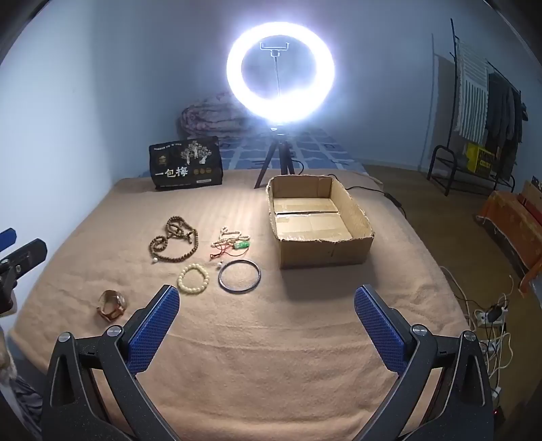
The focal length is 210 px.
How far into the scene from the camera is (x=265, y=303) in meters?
0.290

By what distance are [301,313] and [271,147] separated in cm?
42.2

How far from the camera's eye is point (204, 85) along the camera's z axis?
131.7 cm

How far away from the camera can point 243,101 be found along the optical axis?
0.451 meters

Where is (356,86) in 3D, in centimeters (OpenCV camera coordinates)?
(75.3, -116.9, 134.5)

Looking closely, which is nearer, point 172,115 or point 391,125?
point 172,115

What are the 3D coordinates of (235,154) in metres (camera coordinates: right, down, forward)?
(-0.142, -0.325, 0.914)

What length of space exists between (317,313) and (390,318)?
0.720 feet

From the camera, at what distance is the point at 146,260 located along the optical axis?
361 mm

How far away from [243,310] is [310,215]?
10.53 inches

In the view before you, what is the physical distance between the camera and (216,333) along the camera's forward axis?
24.9cm

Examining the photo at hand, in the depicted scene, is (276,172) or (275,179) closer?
(275,179)

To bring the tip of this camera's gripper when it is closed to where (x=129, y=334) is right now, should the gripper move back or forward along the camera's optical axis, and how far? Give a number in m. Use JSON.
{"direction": "back", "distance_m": 0.068}

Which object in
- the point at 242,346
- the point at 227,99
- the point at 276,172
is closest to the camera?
the point at 242,346

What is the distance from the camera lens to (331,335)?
0.794 feet

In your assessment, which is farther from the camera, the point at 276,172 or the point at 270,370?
the point at 276,172

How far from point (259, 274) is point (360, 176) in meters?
0.551

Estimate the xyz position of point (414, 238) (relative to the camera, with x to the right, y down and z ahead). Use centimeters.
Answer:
(34.2, 2.9, 39.6)

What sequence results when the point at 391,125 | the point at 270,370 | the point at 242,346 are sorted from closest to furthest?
the point at 270,370, the point at 242,346, the point at 391,125

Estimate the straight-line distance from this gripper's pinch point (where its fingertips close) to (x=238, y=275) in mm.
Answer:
216

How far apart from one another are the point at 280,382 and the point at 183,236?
335 mm

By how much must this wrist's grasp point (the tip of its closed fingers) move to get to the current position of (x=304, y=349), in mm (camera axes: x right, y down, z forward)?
(47, 121, 100)

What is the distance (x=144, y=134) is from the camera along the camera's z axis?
2.674ft

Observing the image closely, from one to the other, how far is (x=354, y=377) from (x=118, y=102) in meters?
1.062

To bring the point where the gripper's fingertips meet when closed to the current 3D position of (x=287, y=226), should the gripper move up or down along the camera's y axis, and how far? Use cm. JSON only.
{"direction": "up", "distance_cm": 3.6}

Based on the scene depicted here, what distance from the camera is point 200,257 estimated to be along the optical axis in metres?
0.370

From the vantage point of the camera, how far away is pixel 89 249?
378 mm
